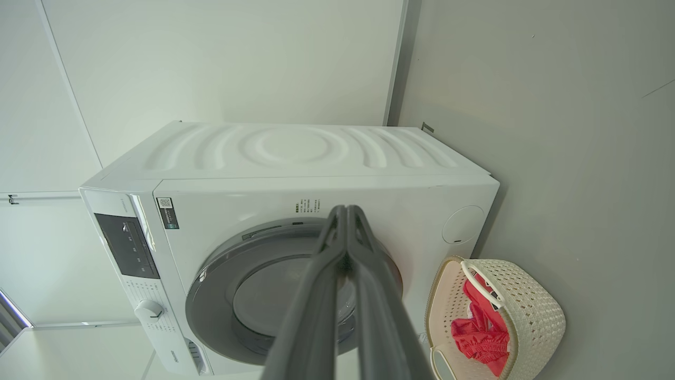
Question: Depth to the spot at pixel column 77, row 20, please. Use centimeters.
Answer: Approx. 72.0 centimeters.

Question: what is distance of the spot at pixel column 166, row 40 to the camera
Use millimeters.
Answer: Approx. 813 millimeters.

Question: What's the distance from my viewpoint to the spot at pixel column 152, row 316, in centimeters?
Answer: Approx. 56.8 centimeters.

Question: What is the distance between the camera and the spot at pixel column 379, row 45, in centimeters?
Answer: Approx. 97.8 centimeters.

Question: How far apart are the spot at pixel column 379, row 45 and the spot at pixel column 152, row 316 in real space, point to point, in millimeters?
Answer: Approx. 1121 millimeters.

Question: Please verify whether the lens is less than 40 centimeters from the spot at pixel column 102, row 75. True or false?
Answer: False.

